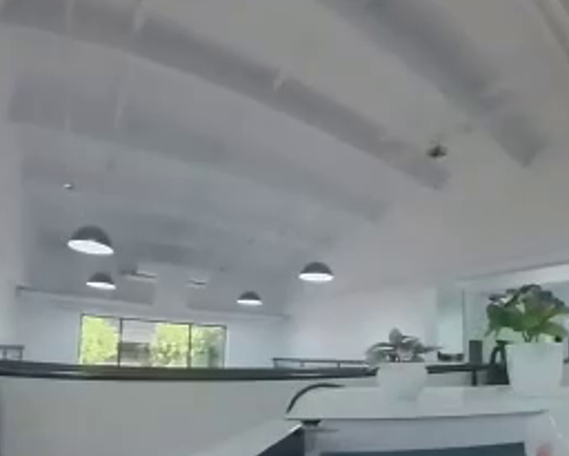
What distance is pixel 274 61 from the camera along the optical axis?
10.824 feet

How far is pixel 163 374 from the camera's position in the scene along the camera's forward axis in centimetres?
87.2

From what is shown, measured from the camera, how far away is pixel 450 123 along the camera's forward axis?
3.423m

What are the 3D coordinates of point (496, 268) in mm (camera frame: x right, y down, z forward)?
(2543, 404, 3510)

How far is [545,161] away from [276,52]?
3.190 metres

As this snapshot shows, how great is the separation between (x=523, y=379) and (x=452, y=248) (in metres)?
4.336

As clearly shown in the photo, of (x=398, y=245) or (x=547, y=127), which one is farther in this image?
(x=398, y=245)

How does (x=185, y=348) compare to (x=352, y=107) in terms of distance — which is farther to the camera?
(x=185, y=348)

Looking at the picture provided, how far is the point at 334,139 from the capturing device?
413.4 centimetres

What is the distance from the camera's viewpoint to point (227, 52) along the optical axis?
10.737ft

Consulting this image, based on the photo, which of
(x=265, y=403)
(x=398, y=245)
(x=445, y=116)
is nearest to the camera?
(x=265, y=403)

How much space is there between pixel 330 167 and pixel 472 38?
8.209 feet

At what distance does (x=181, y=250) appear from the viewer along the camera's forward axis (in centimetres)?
613.9

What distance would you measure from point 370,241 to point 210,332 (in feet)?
10.706

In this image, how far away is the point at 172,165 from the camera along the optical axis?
15.248ft

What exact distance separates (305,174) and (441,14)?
2767mm

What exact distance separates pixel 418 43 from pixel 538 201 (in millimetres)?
2281

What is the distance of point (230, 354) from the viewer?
5894mm

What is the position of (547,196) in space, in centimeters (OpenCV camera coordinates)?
(295.0, -52.6, 313.1)

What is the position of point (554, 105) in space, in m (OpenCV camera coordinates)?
(2.487, -1.390, 2.605)

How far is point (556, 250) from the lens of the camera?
2895 millimetres

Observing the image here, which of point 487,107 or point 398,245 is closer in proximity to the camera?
point 487,107

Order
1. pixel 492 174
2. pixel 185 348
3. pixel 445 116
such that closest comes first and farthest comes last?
pixel 445 116 < pixel 492 174 < pixel 185 348
